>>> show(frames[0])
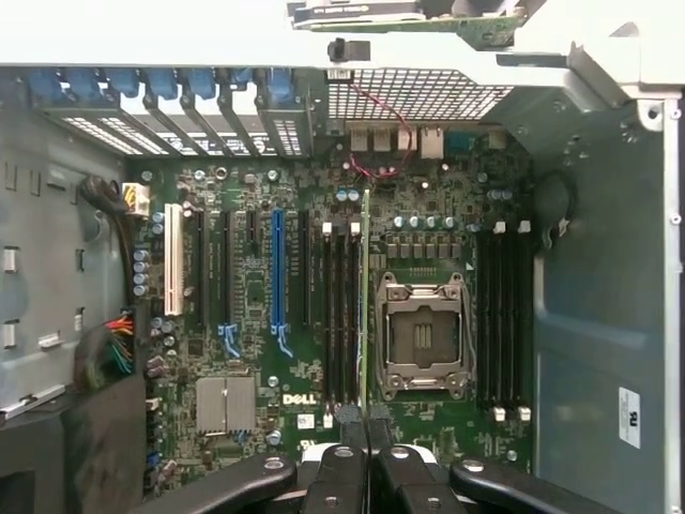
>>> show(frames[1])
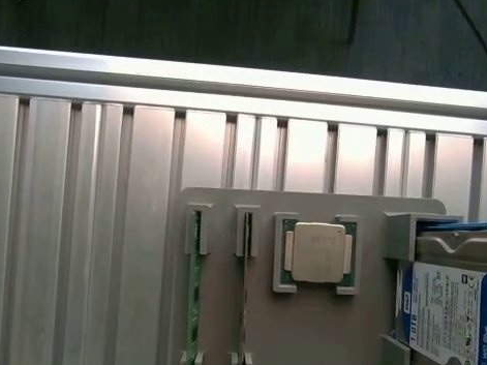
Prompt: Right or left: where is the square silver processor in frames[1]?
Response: right

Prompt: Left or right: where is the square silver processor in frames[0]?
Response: left

